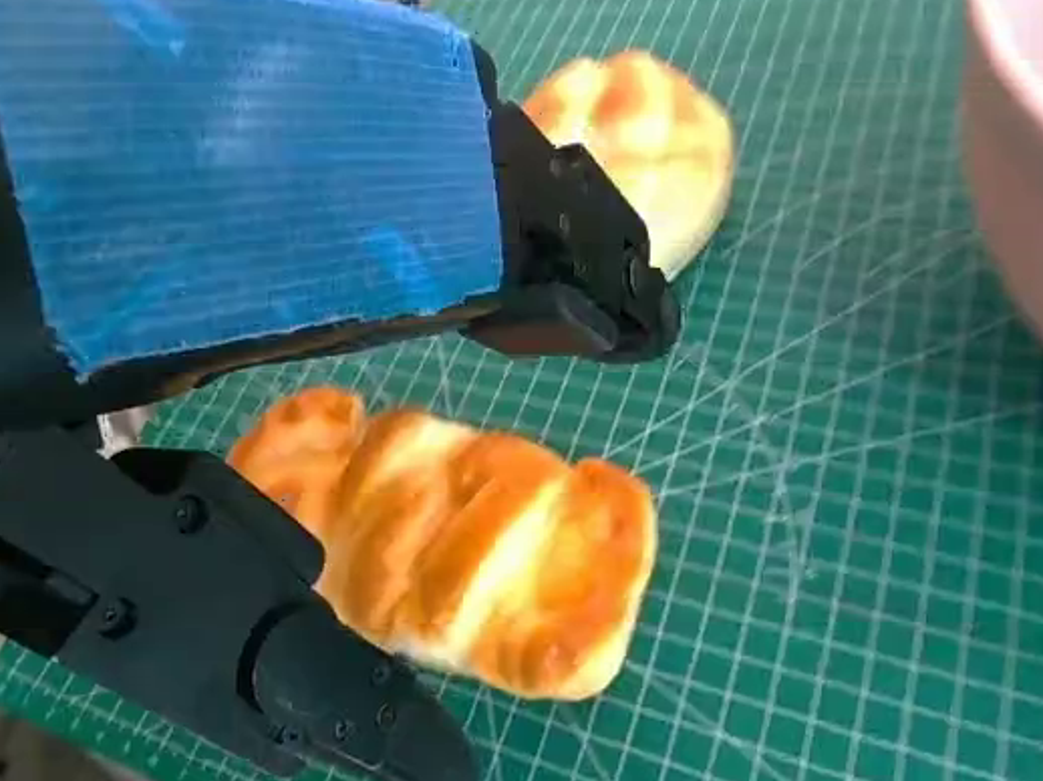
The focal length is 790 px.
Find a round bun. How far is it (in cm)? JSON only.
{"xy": [639, 145], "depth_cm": 23.3}
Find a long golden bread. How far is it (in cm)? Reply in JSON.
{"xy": [470, 546], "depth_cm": 16.3}
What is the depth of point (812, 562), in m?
0.201
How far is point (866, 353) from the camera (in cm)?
23.0
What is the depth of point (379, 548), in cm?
17.0
